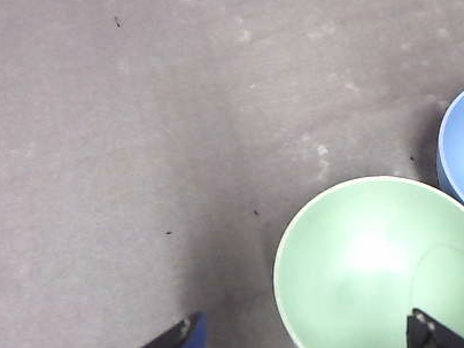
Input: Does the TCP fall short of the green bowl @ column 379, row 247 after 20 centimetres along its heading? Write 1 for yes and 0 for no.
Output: 1
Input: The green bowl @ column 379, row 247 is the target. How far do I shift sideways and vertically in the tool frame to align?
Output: It's 5.7 centimetres right and 8.9 centimetres down in the gripper's frame.
